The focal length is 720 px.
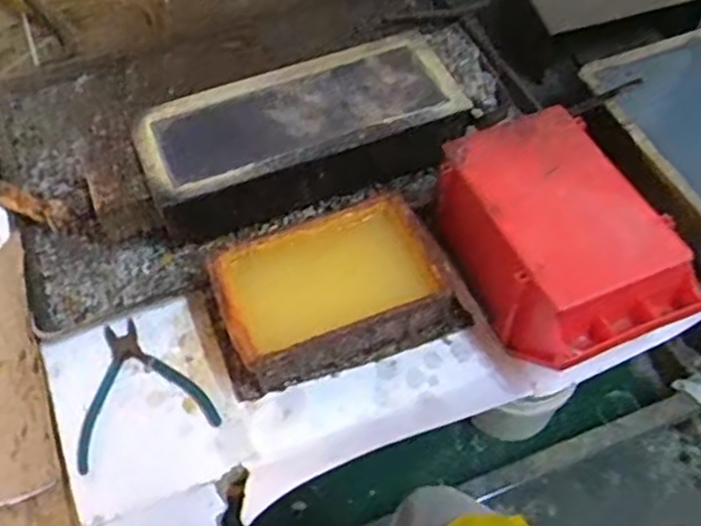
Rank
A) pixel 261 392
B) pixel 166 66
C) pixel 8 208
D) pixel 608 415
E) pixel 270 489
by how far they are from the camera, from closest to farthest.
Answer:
pixel 270 489 → pixel 261 392 → pixel 8 208 → pixel 166 66 → pixel 608 415

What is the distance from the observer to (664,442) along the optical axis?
1.532 meters

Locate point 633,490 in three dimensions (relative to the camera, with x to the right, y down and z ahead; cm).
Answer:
(54.6, 43.9, 139.2)

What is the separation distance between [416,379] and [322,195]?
0.236 metres

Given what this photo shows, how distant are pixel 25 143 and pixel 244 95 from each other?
29.0 centimetres

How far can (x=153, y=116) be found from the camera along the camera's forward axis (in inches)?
30.34

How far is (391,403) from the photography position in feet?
2.175

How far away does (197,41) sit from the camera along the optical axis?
0.999 meters

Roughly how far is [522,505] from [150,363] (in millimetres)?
1007

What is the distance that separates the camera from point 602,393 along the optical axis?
5.086 ft

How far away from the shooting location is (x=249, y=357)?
0.627 m

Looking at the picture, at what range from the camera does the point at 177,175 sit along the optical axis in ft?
2.417

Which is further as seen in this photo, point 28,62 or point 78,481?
point 28,62

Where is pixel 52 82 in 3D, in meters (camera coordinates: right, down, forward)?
(-0.395, -0.238, 0.956)

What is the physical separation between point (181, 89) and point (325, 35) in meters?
0.219

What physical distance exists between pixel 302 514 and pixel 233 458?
850 millimetres

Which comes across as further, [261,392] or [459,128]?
[459,128]

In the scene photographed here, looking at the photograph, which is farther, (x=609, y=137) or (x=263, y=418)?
(x=609, y=137)

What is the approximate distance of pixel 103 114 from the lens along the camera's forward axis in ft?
2.986

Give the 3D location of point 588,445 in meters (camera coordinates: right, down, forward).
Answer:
(0.441, 0.338, 1.340)

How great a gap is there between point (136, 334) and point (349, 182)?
27.5 centimetres

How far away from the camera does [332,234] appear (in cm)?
72.1

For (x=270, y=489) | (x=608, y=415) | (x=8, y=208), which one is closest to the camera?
(x=270, y=489)
